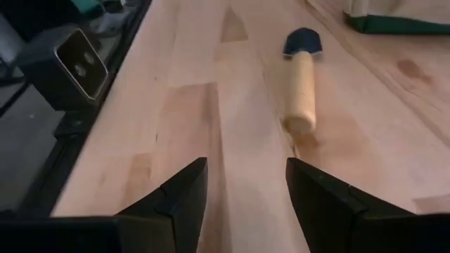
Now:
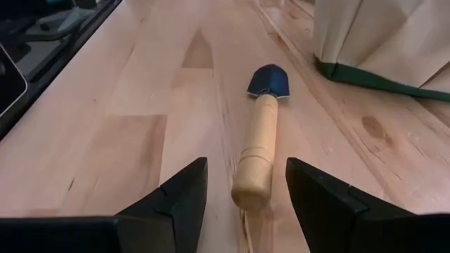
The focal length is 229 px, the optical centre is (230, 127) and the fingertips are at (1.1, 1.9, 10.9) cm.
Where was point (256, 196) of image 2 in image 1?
[303, 120]
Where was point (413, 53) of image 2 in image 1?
out of view
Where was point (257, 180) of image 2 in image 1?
[303, 109]
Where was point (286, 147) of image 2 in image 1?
[324, 93]
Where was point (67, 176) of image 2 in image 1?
[150, 132]
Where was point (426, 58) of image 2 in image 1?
out of view
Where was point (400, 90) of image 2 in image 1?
[436, 30]
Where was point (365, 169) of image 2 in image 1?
[401, 104]
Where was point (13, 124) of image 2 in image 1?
[103, 101]
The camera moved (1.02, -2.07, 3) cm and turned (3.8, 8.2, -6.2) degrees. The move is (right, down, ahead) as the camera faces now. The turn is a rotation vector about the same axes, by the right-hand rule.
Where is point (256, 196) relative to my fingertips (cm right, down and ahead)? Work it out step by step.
Match in image 1: (303, 120)
Lens distortion: small
Corrected for the turn = (303, 120) rotated by (-3.8, -8.2, 6.2) degrees = (268, 141)
Parallax in y = 141 - 196 = -55 px
Pixels from centre = 141 - 127 = 14 px
Depth = (focal length · move down - pixels from centre · move ahead) / parallax = (229 · (-2.07) - 14 · 3) / (-55) = (-474.03 - 42) / (-55) = -516.03 / (-55) = 9.4 cm
Right of the camera = (x - centre x) · depth / focal length = (256 - 230) · 9.4 / 229 = 1.1 cm
Down from the camera = (y - centre y) · depth / focal length = (196 - 127) · 9.4 / 229 = 2.8 cm
Offset = (right, down, depth) - fingertips = (1.1, 2.8, 9.4) - (1.1, 1.9, 10.9) = (0.0, 0.9, -1.5) cm
Between the fingers? yes
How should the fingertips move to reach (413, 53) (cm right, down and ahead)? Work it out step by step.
Match in image 1: out of view, so can't triangulate
Estimated depth ≈ 18.2 cm
Right of the camera ≈ 14.8 cm
Down from the camera ≈ -5.9 cm
Offset = (right, down, depth) - fingertips = (14.8, -5.9, 18.2) - (1.1, 1.9, 10.9) = (13.7, -7.8, 7.3) cm
Between the fingers? no
